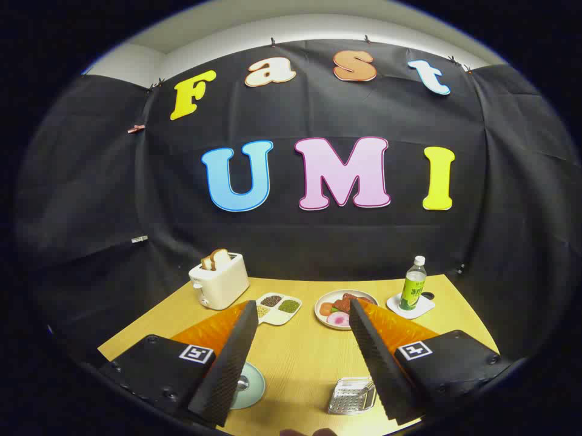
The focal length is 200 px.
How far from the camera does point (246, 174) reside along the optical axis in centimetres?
81.4

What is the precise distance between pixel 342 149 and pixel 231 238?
0.665 meters

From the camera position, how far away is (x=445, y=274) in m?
0.750

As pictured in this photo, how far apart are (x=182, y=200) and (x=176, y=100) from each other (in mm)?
683

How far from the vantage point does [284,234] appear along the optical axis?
0.845 m

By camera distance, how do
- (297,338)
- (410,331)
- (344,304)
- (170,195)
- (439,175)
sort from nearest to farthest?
(410,331) < (297,338) < (344,304) < (439,175) < (170,195)

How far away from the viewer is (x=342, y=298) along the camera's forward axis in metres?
0.624

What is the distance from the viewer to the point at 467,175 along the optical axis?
24.61 inches

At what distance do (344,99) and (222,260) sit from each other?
2.896ft

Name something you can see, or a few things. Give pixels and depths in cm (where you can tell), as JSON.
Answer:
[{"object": "wire cutlery holder", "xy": [352, 395]}, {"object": "wooden table", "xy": [299, 357], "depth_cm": 37.6}, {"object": "green-labelled bottle", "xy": [413, 284], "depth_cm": 44.9}, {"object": "plate", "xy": [257, 387]}, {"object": "white toaster", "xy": [219, 281], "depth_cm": 60.7}]

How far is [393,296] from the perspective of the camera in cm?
57.9

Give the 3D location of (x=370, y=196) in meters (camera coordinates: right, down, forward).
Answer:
(0.314, -0.101, 0.746)

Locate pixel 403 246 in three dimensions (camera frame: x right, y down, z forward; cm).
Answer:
(49.1, 14.1, 76.3)

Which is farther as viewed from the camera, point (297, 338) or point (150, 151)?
point (150, 151)

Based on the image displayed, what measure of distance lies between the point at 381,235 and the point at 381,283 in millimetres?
235

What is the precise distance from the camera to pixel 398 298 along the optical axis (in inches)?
21.79

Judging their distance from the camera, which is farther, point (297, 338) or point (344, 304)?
point (344, 304)

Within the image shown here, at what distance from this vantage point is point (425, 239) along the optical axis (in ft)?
2.414
